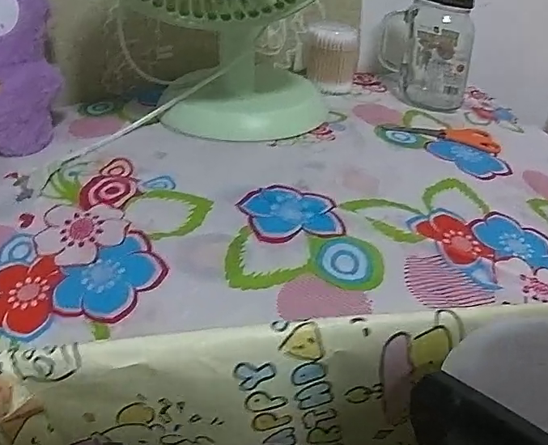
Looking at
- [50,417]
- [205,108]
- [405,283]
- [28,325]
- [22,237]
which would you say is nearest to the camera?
[50,417]

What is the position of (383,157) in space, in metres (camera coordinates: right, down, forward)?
(0.098, -0.060, 0.437)

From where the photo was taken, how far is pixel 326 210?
351 millimetres

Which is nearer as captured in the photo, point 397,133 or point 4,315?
point 4,315

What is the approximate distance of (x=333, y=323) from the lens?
0.136m

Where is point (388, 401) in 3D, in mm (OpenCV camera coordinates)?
(38, 55, 149)

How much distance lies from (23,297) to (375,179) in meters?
0.279

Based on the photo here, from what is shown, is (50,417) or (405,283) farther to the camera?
(405,283)

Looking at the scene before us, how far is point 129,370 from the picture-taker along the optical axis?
124 millimetres

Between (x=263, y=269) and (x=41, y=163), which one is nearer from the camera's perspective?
(x=263, y=269)

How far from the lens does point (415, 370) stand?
5.69 inches

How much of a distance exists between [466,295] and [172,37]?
0.420m

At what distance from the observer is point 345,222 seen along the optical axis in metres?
0.345

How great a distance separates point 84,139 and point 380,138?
27.8 centimetres

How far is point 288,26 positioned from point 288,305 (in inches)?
16.53

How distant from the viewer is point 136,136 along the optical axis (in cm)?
45.2

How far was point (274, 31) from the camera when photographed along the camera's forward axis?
58.0cm

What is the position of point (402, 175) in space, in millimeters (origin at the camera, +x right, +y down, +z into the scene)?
(109, -43, 413)

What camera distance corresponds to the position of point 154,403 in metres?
0.132

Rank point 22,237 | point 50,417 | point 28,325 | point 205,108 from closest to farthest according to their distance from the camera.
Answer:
point 50,417 < point 28,325 < point 22,237 < point 205,108

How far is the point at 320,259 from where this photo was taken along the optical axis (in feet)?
1.017

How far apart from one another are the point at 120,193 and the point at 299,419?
0.869 ft
